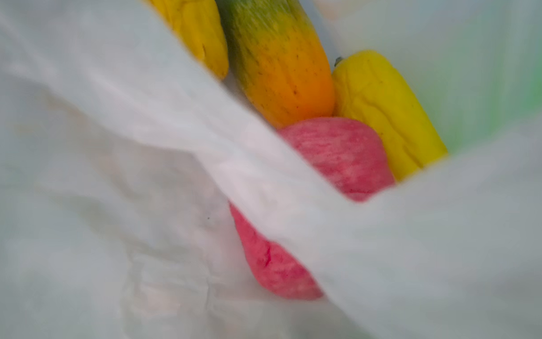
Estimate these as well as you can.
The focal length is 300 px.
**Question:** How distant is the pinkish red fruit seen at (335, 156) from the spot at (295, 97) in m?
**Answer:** Roughly 0.041 meters.

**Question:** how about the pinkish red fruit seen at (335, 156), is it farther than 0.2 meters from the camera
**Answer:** No.

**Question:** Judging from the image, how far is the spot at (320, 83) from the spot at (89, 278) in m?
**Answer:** Roughly 0.134 meters.

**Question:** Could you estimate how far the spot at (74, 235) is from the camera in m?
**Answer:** Roughly 0.146 meters.

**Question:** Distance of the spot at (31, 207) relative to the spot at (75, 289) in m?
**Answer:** Roughly 0.043 meters.

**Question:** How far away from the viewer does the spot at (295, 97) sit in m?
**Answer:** Roughly 0.142 meters.

